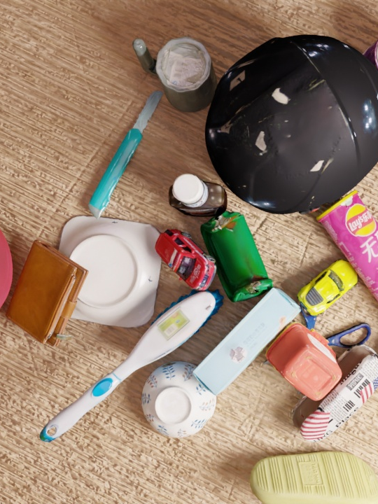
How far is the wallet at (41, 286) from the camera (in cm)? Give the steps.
Edge pixels: (60, 252), (30, 335)
True size ≈ 13.1 cm
Apparent size = √((60 - 30)² + (335 - 252)²) = 88 px
Focal length ≈ 640 px
Depth = focal length · true size / apparent size = 640 · 13.1 / 88 = 95.3 cm
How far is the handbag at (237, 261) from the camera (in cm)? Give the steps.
Edge pixels: (218, 216), (253, 297)
True size ≈ 12.8 cm
Apparent size = √((253 - 218)² + (297 - 216)²) = 88 px
Depth = focal length · true size / apparent size = 640 · 12.8 / 88 = 93.1 cm
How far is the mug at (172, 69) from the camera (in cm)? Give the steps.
Edge pixels: (139, 38), (196, 111)
True size ≈ 13.5 cm
Apparent size = √((196 - 139)² + (111 - 38)²) = 93 px
Depth = focal length · true size / apparent size = 640 · 13.5 / 93 = 92.9 cm
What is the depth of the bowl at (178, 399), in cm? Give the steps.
Edge pixels: (178, 361), (178, 438)
True size ≈ 11.4 cm
Apparent size = 438 - 361 = 77 px
Depth = focal length · true size / apparent size = 640 · 11.4 / 77 = 94.8 cm
